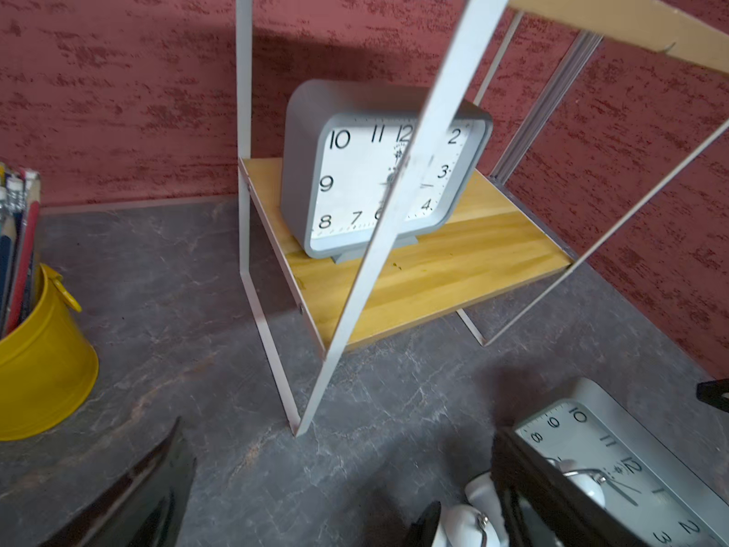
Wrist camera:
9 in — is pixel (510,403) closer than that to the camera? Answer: no
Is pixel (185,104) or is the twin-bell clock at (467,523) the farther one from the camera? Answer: pixel (185,104)
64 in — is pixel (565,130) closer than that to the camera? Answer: yes
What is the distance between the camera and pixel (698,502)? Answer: 10.8 in
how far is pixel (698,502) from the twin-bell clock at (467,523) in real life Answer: 8.4 in
